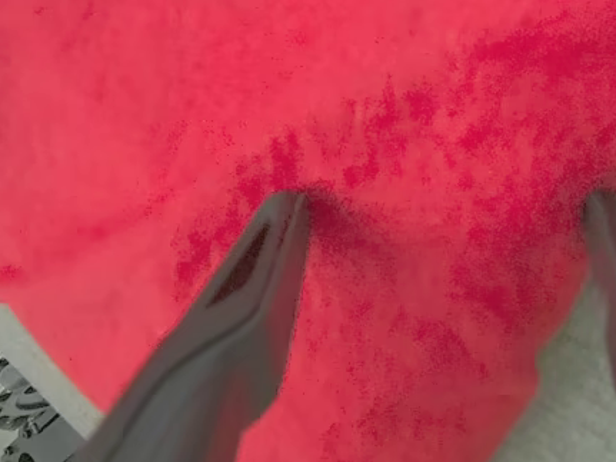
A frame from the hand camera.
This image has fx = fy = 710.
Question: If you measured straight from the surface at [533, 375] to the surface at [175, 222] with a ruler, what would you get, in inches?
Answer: 3.1

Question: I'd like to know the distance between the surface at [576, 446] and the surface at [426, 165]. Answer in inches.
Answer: 2.4

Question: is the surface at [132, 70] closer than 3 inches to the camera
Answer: No

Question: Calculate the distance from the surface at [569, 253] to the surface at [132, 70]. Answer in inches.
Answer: 4.0

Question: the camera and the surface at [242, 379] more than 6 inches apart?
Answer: No

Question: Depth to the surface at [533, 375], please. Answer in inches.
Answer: 5.0

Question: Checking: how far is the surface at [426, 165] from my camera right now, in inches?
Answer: 4.7

